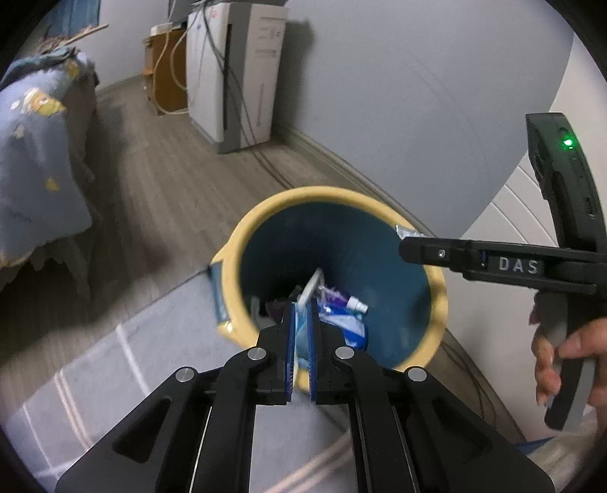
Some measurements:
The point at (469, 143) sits 39 centimetres from the camera.
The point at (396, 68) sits 42 centimetres from the camera.
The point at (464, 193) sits 46 centimetres from the camera.
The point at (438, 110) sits 41 centimetres from the camera.
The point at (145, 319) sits 20 centimetres from the camera.
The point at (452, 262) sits 12 centimetres from the camera.
